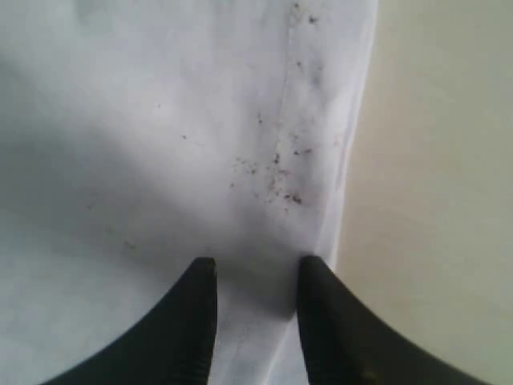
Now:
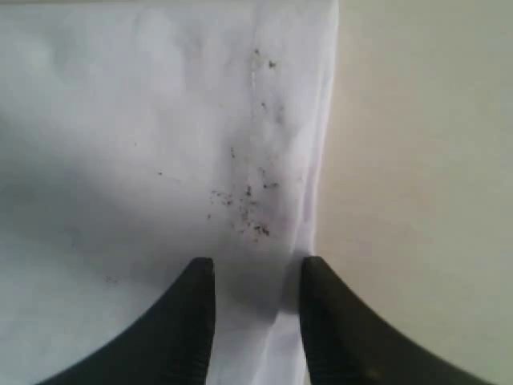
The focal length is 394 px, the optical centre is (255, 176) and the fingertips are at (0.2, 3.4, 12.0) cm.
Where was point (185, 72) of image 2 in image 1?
[217, 28]
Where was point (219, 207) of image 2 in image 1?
[242, 176]
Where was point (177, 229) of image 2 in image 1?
[197, 198]
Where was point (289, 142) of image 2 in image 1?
[327, 104]
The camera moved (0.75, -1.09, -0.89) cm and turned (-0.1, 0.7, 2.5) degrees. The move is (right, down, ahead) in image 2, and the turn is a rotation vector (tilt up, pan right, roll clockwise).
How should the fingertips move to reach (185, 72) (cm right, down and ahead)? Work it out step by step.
In image 1: (217, 28)
Lens distortion: small
Corrected for the turn = (217, 28) rotated by (0.1, -0.7, -2.5) degrees = (206, 29)
Disparity in y = 29 - 72 = -43 px
Pixels from centre = 29 - 176 = -147 px
Depth = (focal length * move down - pixels from centre * move ahead) / disparity = (394 * (-1.09) - (-147) * (-0.89)) / (-43) = (-429.46 - 130.83) / (-43) = -560.29 / (-43) = 13.0 cm
Right of the camera = (x - centre x) * depth / focal length = (185 - 255) * 13.0 / 394 = -2.3 cm
Down from the camera = (y - centre y) * depth / focal length = (72 - 176) * 13.0 / 394 = -3.4 cm
Offset = (right, down, depth) - fingertips = (-2.3, -3.4, 13.0) - (0.2, 3.4, 12.0) = (-2.5, -6.8, 1.0) cm
Between the fingers? no
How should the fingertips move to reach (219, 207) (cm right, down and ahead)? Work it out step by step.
In image 1: (242, 176)
Lens distortion: small
Corrected for the turn = (242, 176) rotated by (0.1, -0.7, -2.5) degrees = (237, 176)
Disparity in y = 176 - 207 = -31 px
Pixels from centre = 176 - 176 = 0 px
Depth = (focal length * move down - pixels from centre * move ahead) / disparity = (394 * (-1.09) - 0 * (-0.89)) / (-31) = (-429.46 - 0) / (-31) = -429.46 / (-31) = 13.9 cm
Right of the camera = (x - centre x) * depth / focal length = (219 - 255) * 13.9 / 394 = -1.3 cm
Down from the camera = (y - centre y) * depth / focal length = (207 - 176) * 13.9 / 394 = 1.1 cm
Offset = (right, down, depth) - fingertips = (-1.3, 1.1, 13.9) - (0.2, 3.4, 12.0) = (-1.5, -2.3, 1.9) cm
Between the fingers? no
